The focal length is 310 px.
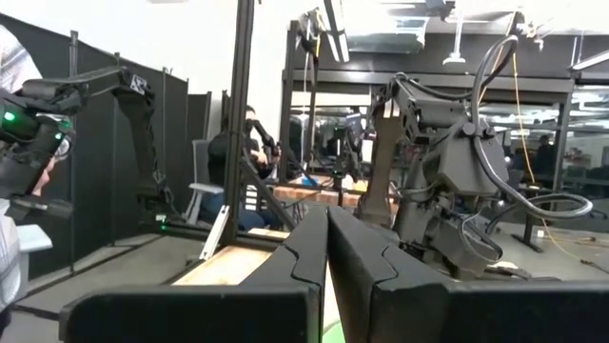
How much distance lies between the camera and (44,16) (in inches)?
84.66

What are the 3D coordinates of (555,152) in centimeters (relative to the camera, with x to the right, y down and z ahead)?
(344.9, -22.4, 417.8)

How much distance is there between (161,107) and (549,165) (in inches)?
197.51

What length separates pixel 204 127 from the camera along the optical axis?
3927 millimetres

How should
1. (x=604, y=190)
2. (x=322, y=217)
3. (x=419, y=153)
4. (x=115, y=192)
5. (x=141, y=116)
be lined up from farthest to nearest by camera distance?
(x=604, y=190)
(x=115, y=192)
(x=141, y=116)
(x=419, y=153)
(x=322, y=217)

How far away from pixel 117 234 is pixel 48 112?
2.725m

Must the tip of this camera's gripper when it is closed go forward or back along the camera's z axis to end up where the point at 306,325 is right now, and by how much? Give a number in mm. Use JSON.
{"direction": "back", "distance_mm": 75}

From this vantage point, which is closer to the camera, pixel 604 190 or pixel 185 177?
pixel 185 177

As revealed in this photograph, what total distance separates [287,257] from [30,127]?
0.667m

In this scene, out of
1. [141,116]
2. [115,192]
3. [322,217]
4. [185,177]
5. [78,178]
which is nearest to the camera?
[322,217]

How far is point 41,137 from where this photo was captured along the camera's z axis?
0.546 meters

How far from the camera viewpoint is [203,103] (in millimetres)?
3913

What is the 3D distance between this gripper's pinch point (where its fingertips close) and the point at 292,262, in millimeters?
45

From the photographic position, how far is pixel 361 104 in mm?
4797

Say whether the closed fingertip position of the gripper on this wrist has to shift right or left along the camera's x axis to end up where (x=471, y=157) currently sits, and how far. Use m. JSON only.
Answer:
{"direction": "right", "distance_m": 0.151}

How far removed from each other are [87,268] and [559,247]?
5.007 m

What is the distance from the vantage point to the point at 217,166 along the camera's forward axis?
7.323ft

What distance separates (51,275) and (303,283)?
3.047 m

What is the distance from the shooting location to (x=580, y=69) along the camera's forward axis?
3.921 m

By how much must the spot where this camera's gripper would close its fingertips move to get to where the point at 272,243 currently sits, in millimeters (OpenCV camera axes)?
(-90, 177, 711)

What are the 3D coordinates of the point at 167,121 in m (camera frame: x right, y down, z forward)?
(-1.480, -0.525, 3.386)

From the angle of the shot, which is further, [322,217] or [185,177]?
[185,177]

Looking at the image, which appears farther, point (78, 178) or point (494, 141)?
point (78, 178)

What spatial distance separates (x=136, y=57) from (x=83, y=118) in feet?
2.831

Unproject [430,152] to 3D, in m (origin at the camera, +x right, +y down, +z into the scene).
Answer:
(0.138, -0.018, 0.333)

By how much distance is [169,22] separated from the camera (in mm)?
3354

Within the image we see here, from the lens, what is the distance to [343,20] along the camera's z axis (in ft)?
10.246
